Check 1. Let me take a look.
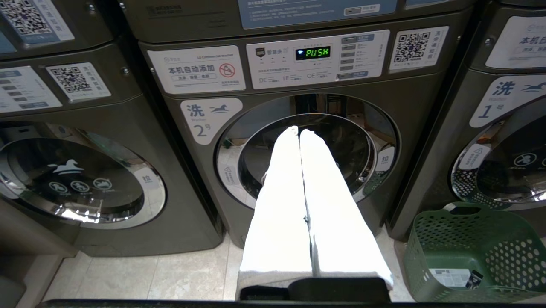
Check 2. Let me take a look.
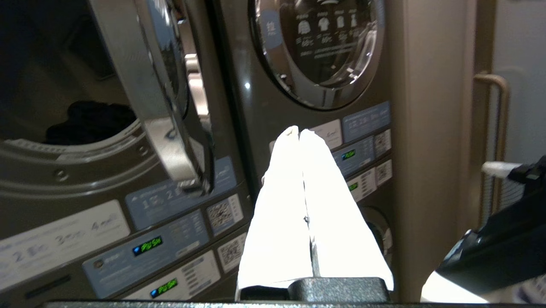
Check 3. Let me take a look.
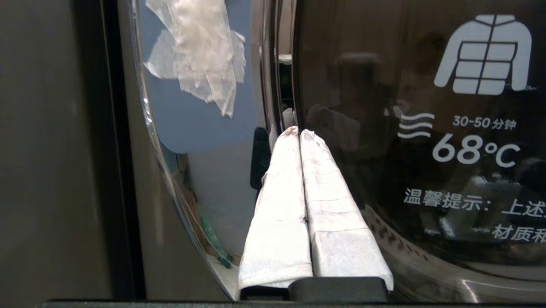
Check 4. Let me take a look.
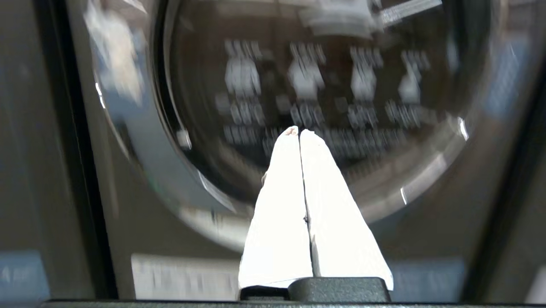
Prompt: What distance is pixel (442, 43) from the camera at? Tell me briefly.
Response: 0.325 m.

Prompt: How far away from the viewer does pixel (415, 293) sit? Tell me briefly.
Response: 0.504 m.

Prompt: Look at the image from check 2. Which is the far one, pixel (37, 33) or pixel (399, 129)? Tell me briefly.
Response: It's pixel (399, 129).

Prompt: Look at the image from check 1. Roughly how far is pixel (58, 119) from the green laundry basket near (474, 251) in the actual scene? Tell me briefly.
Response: Close to 1.524 m.

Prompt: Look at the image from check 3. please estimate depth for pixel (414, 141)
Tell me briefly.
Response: 0.160 m or so.

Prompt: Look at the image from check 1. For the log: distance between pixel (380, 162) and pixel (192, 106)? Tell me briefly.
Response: About 0.562 m.

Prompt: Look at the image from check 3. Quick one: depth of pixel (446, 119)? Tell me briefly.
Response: Its depth is about 0.153 m.

